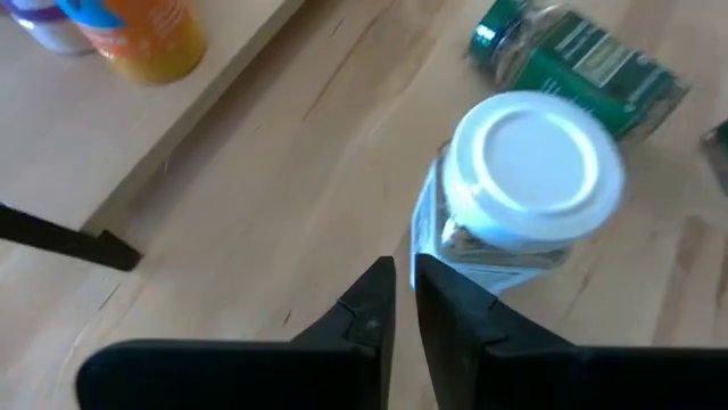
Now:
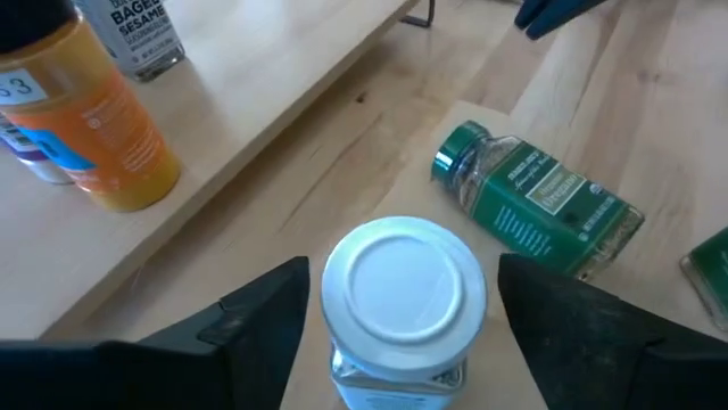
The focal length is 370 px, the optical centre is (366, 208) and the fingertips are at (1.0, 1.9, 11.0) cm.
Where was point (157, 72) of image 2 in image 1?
out of view
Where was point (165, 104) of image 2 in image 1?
out of view
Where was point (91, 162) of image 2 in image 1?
[120, 18]
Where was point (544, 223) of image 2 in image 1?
[590, 95]
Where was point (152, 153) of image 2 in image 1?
[180, 16]
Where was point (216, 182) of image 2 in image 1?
[246, 54]
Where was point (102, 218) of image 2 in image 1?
[129, 91]
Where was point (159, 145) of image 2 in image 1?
[185, 9]
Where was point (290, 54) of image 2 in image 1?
out of view
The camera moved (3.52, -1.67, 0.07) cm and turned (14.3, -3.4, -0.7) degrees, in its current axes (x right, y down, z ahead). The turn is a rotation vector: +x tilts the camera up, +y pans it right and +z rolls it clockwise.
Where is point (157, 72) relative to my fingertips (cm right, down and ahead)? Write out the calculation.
In image 1: out of view, so can't triangulate
Depth: about 26.4 cm
Right of the camera: about -15.1 cm
Down from the camera: about -9.8 cm
Offset = (right, down, depth) - fingertips = (-15.1, -9.8, 26.4) - (1.0, 1.9, 11.0) = (-16.1, -11.7, 15.4) cm
If I closed now, would that point be between the fingertips? no
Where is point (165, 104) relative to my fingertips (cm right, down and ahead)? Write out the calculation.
In image 1: out of view, so can't triangulate
Depth: about 24.6 cm
Right of the camera: about -13.5 cm
Down from the camera: about -7.0 cm
Offset = (right, down, depth) - fingertips = (-13.5, -7.0, 24.6) - (1.0, 1.9, 11.0) = (-14.5, -8.9, 13.6) cm
If I closed now, would that point be between the fingertips? no
